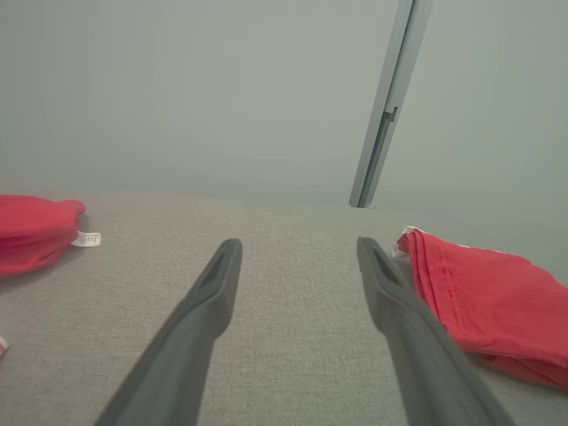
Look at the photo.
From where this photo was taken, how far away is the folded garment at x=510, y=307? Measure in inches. 8.6 inches from the camera.
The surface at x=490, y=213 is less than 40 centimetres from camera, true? no
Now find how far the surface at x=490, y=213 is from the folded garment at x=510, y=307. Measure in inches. I'd say 29.8 inches.
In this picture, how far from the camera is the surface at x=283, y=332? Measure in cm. About 22.6 centimetres.
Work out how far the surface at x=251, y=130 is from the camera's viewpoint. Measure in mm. 673 millimetres from the camera.
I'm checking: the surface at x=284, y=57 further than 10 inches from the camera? yes
